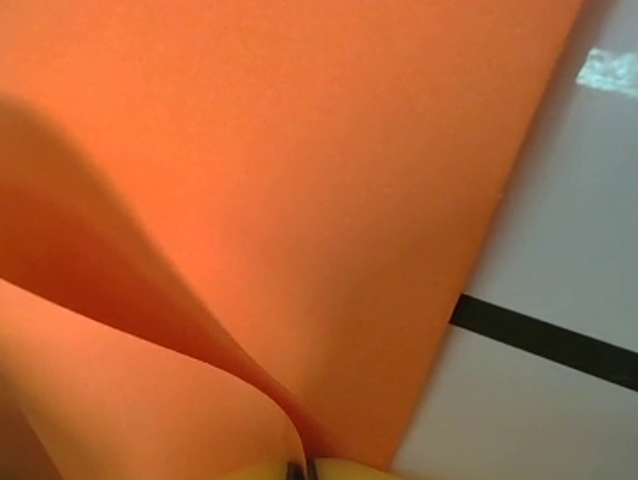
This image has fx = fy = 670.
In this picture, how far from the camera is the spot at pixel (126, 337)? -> ~9.8 centimeters.
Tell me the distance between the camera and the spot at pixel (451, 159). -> ~7.1 centimeters.
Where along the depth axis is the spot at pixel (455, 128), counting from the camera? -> ~7.0 centimeters.
